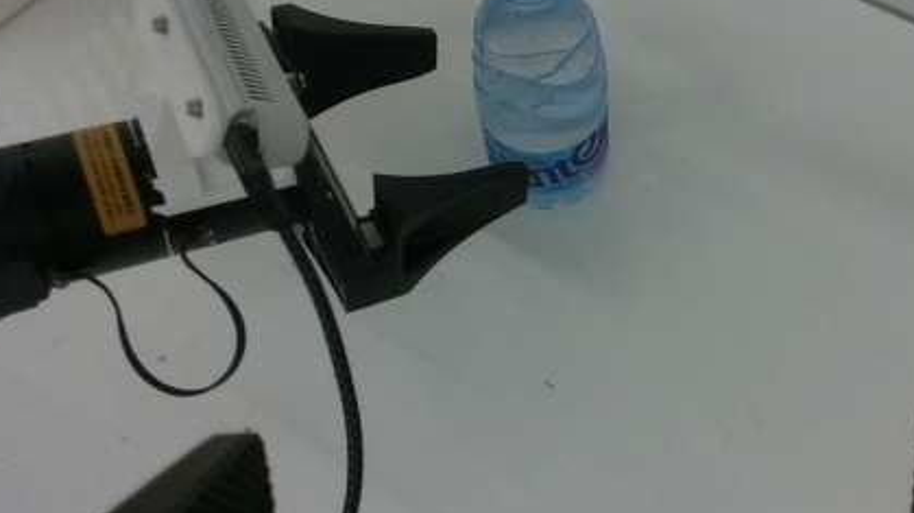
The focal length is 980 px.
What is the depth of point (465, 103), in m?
0.555
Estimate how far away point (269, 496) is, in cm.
12.0
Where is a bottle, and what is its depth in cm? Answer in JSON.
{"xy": [537, 46], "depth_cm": 43.9}
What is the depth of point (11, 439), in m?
0.473
